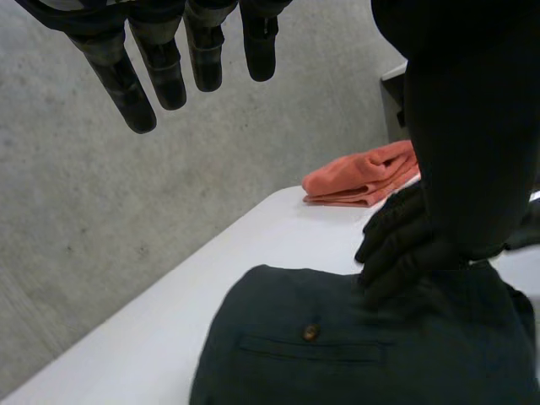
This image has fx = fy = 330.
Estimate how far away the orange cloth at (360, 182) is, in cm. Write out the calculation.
Physical size ≈ 10.3 cm
Opposite edges: (353, 153), (367, 206)
Size in the image = √((367 - 353)² + (206 - 153)²) = 55 px
Distance from the camera = focal length × physical size / size in the image = 330 × 10.3 / 55 = 61.8 cm
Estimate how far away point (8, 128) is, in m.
0.544
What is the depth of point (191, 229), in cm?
78.0
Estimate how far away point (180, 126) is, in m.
0.784
